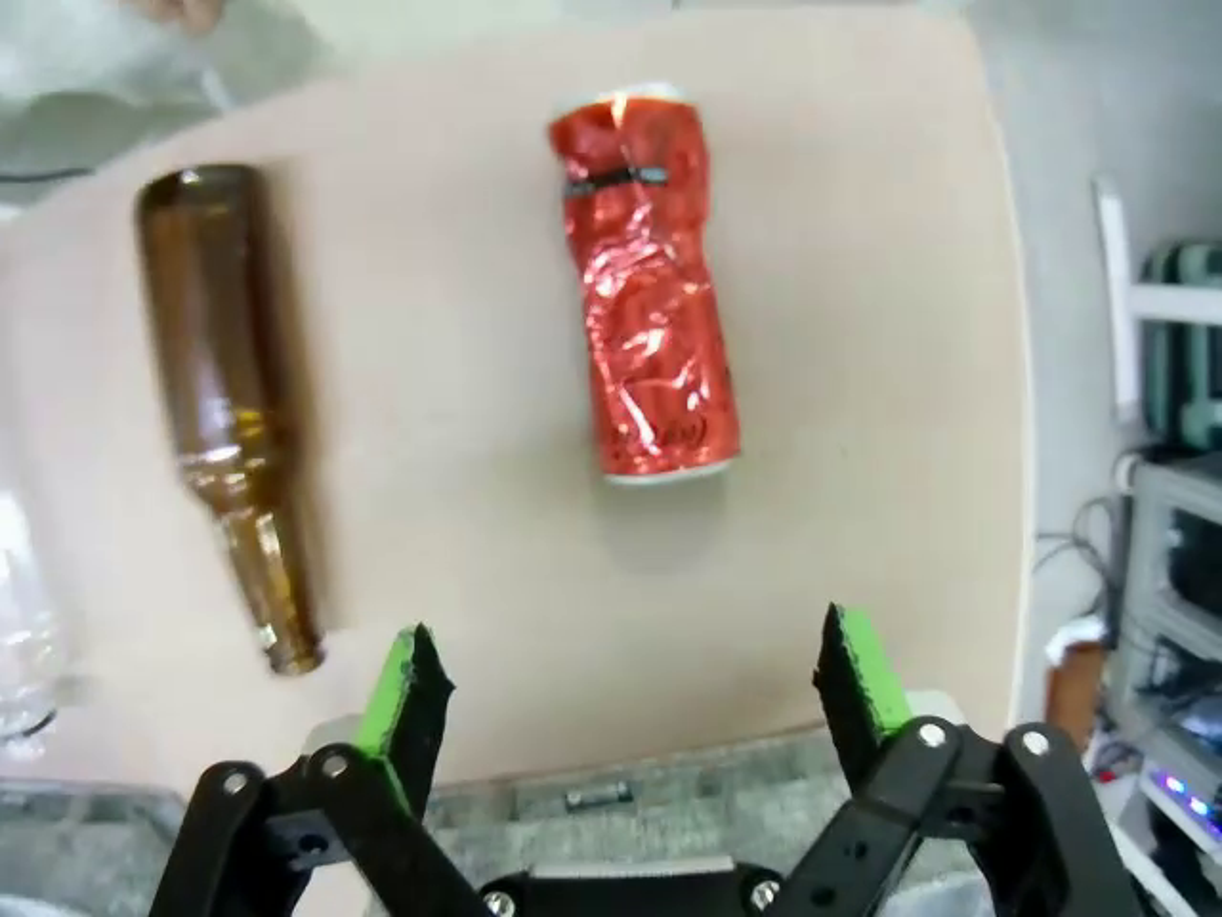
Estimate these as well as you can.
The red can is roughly 4.0 centimetres across.
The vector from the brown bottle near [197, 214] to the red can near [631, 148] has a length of 15.2 centimetres.
